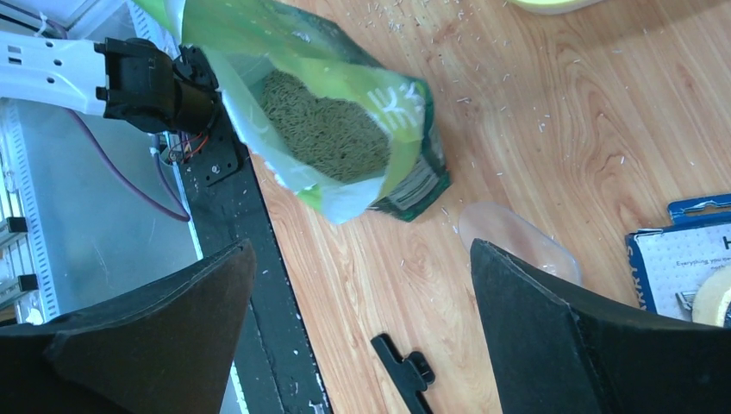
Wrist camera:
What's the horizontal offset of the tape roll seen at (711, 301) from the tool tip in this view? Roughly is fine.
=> right: 25 centimeters
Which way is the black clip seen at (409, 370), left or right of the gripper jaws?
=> right
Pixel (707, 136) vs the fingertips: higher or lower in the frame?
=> higher
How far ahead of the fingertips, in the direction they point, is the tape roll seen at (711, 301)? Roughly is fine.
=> 3 centimeters
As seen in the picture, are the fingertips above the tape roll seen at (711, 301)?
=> yes
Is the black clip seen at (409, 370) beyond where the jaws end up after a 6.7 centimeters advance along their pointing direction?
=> no
